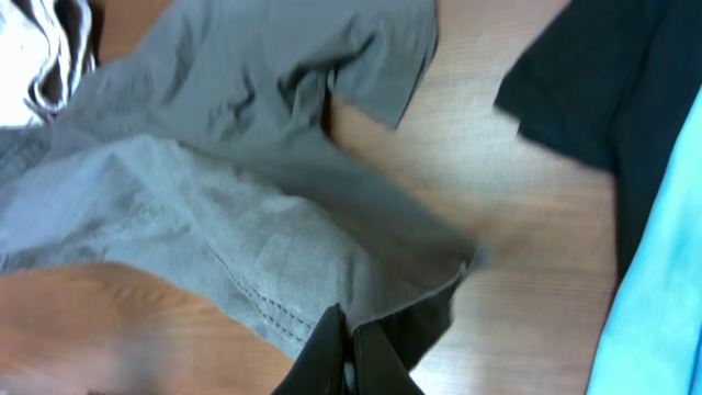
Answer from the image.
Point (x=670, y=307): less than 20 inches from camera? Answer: yes
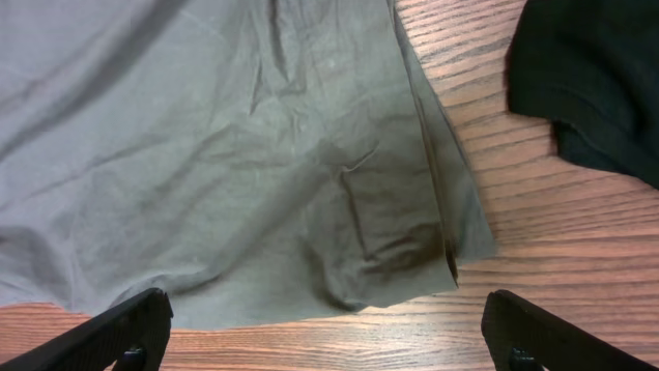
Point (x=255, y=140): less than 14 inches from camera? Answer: yes
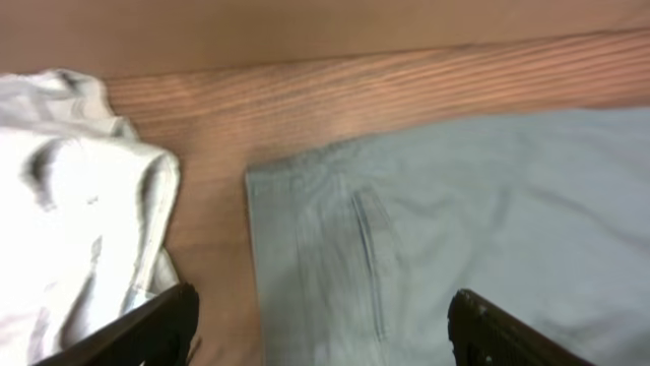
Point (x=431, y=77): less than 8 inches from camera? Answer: no
